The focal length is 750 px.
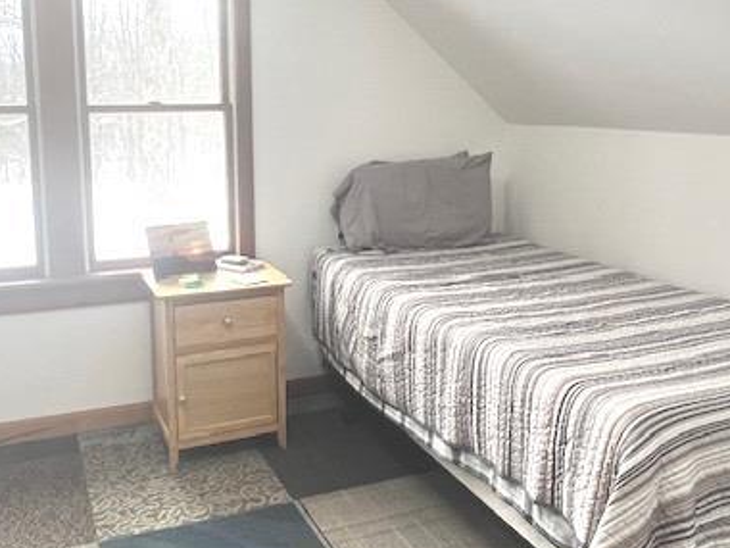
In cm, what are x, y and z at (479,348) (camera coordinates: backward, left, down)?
(-215, -31, 20)

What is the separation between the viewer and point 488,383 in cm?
208

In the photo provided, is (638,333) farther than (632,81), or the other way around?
(632,81)

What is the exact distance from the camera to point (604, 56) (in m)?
2.62

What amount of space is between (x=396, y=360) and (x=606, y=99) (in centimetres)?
129

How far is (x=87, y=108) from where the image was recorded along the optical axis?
2892mm

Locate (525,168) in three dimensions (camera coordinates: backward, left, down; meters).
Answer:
(-3.63, -0.76, -0.51)

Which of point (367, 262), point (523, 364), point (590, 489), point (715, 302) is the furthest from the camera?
point (367, 262)

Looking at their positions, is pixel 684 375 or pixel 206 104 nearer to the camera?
pixel 684 375

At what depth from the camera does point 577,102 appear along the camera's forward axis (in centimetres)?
305

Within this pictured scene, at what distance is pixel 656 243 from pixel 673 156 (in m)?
0.34

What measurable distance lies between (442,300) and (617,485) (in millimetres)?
1010

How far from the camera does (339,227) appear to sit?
3.36 m

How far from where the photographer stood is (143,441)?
9.92ft

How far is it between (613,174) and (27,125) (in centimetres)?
234

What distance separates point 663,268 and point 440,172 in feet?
3.22

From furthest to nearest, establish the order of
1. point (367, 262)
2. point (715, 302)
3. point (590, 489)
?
point (367, 262) → point (715, 302) → point (590, 489)

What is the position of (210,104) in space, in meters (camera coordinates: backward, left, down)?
(-3.12, 0.66, -0.72)

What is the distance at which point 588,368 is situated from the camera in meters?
1.93

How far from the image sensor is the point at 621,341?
7.07 ft

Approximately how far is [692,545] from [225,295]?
1.70 metres

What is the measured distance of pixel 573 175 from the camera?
332 cm

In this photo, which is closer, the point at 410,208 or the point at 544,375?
the point at 544,375
